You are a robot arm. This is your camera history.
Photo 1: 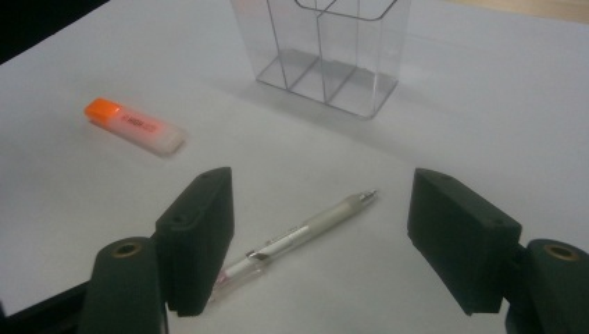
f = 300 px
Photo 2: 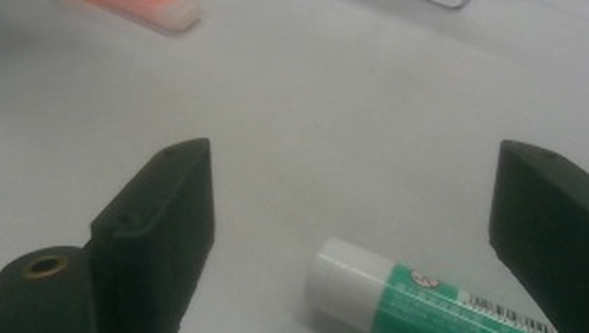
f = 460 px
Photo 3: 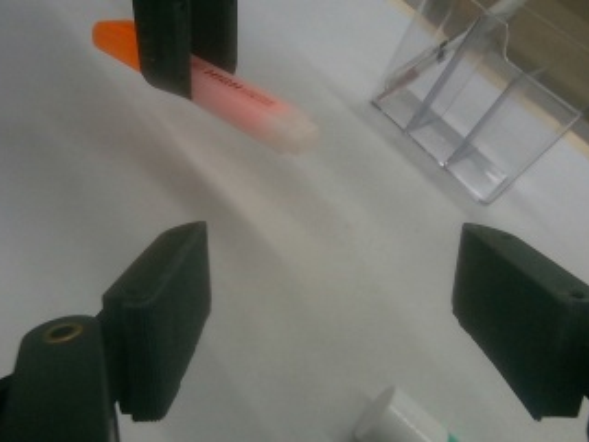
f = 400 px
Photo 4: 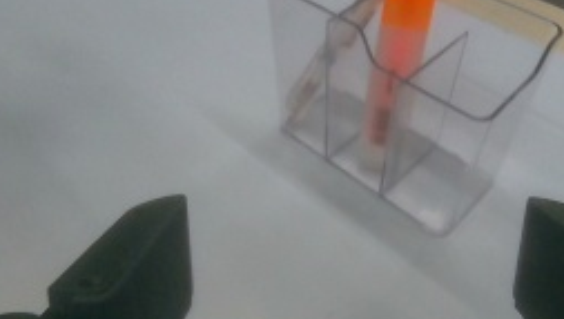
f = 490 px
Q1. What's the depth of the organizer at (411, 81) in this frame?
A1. 22.1 cm or so.

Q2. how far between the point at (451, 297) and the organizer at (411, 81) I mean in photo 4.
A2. It comes to 10.8 cm.

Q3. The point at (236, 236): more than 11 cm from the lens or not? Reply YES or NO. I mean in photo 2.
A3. YES

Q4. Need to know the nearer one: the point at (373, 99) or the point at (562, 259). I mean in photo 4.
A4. Pretty sure it's the point at (562, 259).

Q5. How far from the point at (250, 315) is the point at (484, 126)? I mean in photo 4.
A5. My estimate is 13.8 cm.

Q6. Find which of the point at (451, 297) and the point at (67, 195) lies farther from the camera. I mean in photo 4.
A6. The point at (67, 195) is the more distant one.

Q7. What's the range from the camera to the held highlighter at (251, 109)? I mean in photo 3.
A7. That's 17.0 cm.

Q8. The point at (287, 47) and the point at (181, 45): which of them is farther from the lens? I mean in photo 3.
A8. The point at (287, 47), I'd say.

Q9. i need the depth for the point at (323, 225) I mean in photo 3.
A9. The depth is 23.0 cm.

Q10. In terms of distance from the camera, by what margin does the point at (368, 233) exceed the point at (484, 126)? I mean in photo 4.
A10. I'd say 6.7 cm.

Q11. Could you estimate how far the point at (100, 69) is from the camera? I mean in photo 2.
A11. It's roughly 27.1 cm from the lens.

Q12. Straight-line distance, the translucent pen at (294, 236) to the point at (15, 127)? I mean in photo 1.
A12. I get 32.5 cm.

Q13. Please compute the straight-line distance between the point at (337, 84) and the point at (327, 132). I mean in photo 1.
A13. Approximately 3.9 cm.

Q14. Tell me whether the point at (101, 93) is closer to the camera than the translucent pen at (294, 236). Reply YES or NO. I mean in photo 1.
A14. NO

